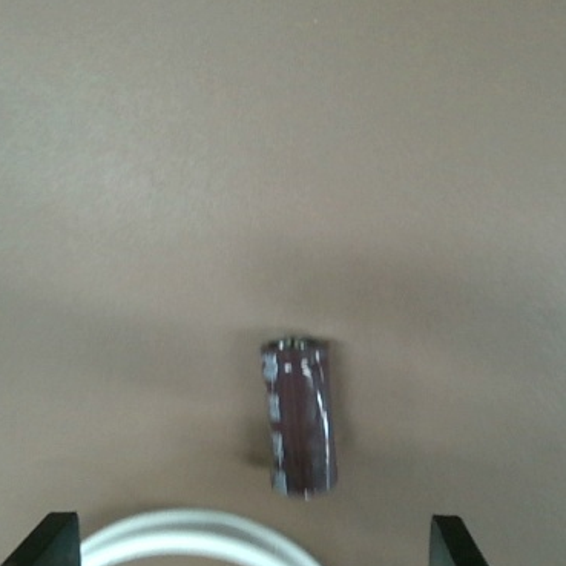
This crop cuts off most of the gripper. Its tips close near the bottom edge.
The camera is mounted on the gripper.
[request] Where do I need to move, side to side and up and down, to be pointing at the electrolytic capacitor @ x=295, y=361?
A: right 1.2cm / up 3.9cm B: right 1.2cm / down 3.9cm
[reply] A
[request] From the fingertips, how far forward (along the gripper axis) is the electrolytic capacitor @ x=295, y=361?
A: 13.4cm B: 8.2cm
[reply] B
